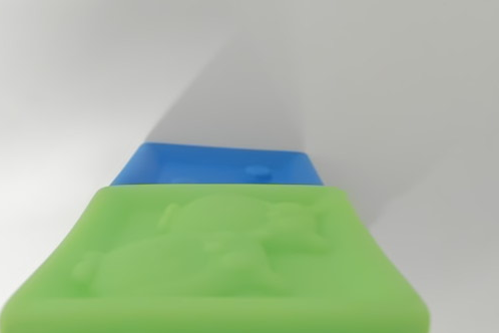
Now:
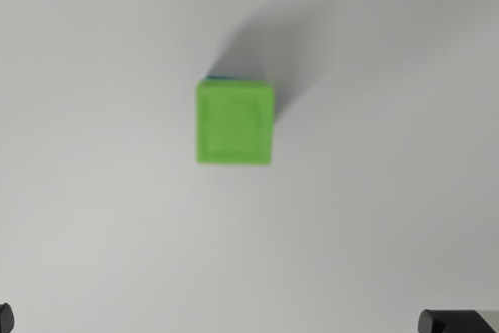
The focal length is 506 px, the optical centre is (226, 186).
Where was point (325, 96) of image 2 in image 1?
[468, 196]
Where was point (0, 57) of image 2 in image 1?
out of view
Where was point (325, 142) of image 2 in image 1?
[460, 310]
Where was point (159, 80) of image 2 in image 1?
[12, 157]
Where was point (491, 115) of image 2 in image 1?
out of view
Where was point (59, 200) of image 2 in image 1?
out of view
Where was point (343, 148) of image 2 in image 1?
out of view
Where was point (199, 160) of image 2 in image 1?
out of view
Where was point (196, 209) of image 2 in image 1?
out of view
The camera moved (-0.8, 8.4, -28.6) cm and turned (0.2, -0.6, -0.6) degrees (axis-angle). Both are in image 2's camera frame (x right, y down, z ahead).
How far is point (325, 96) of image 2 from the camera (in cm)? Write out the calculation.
In image 1: (468, 196)
Lens distortion: small
Without the rotation = (468, 196) rotated by (-0.2, 0.6, 0.6) degrees = (474, 200)
Disparity in x = 474 - 325 = 149 px
Pixels from centre = 474 - 226 = 248 px
Depth = (focal length * move right - pixels from centre * move ahead) / disparity = (506 * (-0.8) - 248 * (-28.6)) / 149 = (-404.8 - (-7092.8)) / 149 = 6688 / 149 = 44.9 cm
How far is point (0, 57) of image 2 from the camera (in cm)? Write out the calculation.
In image 1: out of view, so can't triangulate
Depth: about 44.7 cm
